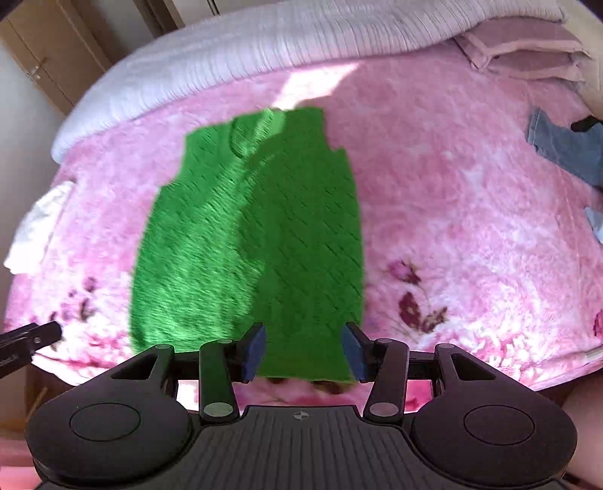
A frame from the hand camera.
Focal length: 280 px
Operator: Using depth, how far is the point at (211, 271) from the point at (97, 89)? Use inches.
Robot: Roughly 45.0 in
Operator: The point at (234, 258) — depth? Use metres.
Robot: Roughly 0.436 m
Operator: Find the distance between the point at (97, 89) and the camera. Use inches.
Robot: Roughly 31.8 in
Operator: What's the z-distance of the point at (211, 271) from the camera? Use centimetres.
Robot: Roughly 43.4 cm
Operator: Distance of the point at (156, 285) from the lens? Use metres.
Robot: Roughly 0.444 m
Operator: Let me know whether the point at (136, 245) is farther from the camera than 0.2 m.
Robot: Yes
